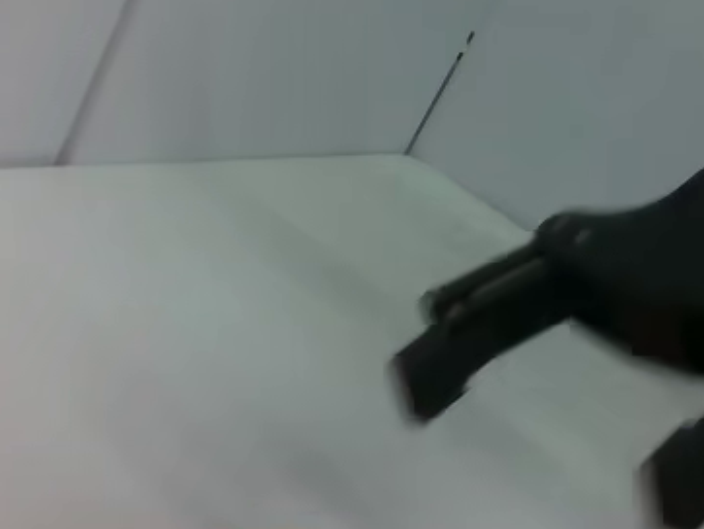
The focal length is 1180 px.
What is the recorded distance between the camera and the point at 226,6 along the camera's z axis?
0.62 m

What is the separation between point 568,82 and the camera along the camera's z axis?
0.85 metres

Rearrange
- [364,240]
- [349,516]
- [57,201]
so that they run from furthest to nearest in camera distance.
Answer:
[364,240] > [57,201] > [349,516]

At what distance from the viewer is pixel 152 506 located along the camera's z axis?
404 millimetres

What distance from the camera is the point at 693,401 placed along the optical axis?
735 millimetres

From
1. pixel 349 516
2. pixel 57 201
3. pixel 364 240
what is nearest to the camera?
pixel 349 516

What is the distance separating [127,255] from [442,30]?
14.44 inches

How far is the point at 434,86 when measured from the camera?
88.6 centimetres

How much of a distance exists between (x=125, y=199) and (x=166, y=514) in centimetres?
23.9

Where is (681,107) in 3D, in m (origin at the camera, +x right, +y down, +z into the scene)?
(0.227, -0.108, 0.814)

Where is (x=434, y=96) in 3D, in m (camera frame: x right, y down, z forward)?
(0.063, -0.129, 0.900)

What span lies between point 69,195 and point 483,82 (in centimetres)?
40.2

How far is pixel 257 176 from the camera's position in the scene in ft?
2.38

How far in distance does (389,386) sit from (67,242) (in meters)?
0.16

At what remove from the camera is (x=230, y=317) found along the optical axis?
547 millimetres

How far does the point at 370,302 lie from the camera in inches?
25.12

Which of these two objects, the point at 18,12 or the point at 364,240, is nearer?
the point at 18,12

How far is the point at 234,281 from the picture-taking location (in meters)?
0.58

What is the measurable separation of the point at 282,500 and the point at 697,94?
49.2 cm

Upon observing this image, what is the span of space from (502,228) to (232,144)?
0.24 m

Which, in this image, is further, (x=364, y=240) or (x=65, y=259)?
(x=364, y=240)

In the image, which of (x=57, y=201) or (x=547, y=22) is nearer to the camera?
(x=57, y=201)

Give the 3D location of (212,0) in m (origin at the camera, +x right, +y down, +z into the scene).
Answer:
(-0.072, -0.136, 0.609)
